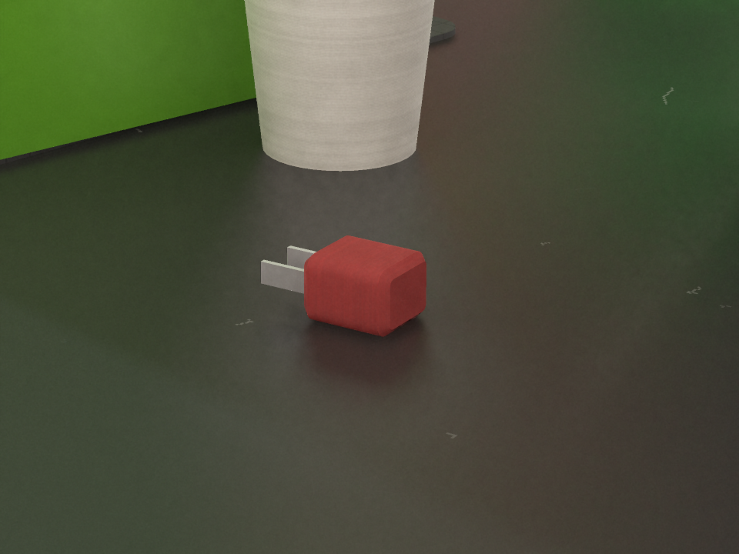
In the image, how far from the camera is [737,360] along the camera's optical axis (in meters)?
0.70

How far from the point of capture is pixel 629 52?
0.95 m

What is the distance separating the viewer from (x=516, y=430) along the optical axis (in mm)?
655

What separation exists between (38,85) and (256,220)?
0.09 meters

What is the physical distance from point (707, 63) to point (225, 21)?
175mm

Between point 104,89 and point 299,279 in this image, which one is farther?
point 104,89

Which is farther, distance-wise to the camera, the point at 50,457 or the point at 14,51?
the point at 14,51

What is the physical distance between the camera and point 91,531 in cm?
60.4

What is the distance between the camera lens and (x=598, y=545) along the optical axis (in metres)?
0.60

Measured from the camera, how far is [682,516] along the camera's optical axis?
2.009ft

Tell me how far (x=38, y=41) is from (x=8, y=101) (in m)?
0.02

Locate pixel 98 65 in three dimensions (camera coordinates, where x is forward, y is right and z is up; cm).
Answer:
(84.8, -8.5, 6.6)

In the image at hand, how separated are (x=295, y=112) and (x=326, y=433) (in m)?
0.20

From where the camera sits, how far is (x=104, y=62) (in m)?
0.85

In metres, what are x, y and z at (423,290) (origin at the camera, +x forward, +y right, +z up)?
(0.718, 0.014, -0.004)

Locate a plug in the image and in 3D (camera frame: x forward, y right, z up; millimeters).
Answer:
(355, 283), at (705, -4, -2)

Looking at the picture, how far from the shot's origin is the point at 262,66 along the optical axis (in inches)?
32.68

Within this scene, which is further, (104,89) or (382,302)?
(104,89)
